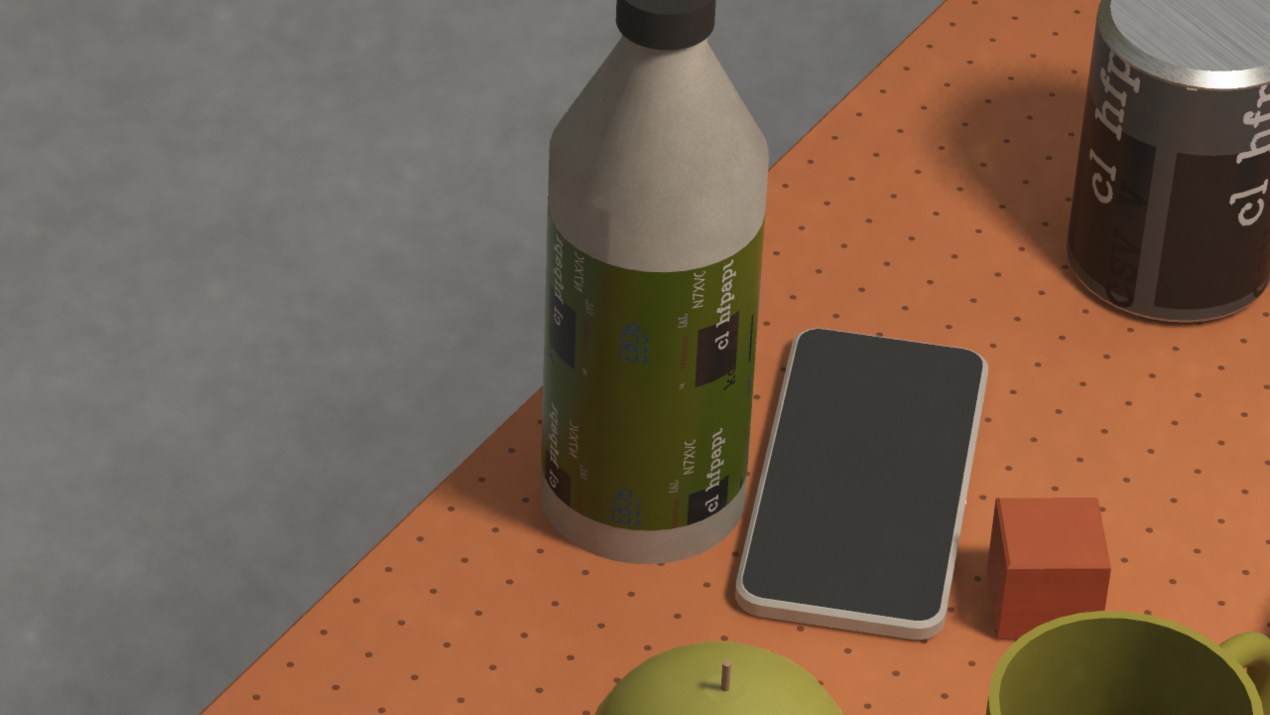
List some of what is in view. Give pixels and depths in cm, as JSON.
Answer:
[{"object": "phone", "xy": [864, 485], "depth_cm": 132.8}, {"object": "cube", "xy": [1046, 561], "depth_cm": 126.6}]

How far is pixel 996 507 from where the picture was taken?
4.225ft

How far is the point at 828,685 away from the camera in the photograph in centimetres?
126.8

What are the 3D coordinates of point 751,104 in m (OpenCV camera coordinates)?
(0.083, -0.180, 2.855)

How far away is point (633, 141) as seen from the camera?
47.66 inches

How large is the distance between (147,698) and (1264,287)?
1.117 metres

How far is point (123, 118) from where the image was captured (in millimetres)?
2817

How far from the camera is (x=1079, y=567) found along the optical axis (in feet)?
4.153

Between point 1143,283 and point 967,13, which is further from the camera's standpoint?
point 967,13

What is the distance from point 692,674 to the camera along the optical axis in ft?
3.813

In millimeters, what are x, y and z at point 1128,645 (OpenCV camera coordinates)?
(146, 85, 1179)

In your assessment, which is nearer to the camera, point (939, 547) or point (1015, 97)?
point (939, 547)

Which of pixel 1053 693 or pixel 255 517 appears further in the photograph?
pixel 255 517

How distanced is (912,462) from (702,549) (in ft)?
0.263

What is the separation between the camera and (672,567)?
1307mm

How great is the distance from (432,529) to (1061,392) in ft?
0.747

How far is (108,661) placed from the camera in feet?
7.892

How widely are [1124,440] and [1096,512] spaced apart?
0.272 ft
